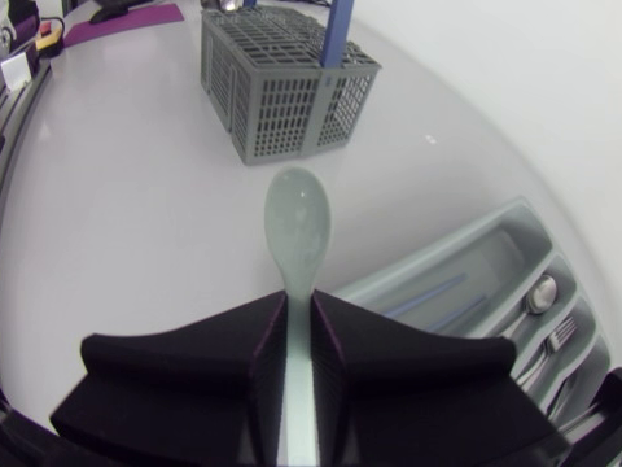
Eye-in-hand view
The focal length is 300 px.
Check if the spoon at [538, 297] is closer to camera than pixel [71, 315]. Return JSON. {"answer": false}
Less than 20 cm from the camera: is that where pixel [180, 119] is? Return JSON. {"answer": false}
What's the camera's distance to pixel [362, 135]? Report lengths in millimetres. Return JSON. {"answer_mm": 394}
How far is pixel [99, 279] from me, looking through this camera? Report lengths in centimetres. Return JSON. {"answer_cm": 20.4}
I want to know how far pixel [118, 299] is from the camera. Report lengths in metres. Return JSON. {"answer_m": 0.202}
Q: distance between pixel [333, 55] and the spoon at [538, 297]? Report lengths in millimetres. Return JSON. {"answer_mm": 355}
